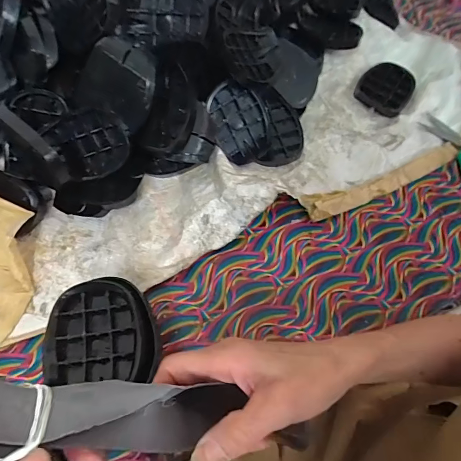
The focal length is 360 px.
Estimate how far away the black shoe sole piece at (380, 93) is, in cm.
60.8
